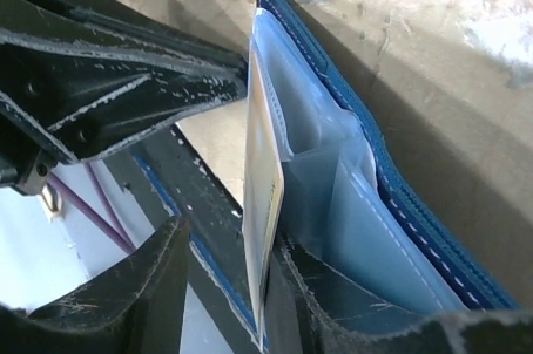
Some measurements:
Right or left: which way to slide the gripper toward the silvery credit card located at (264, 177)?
right
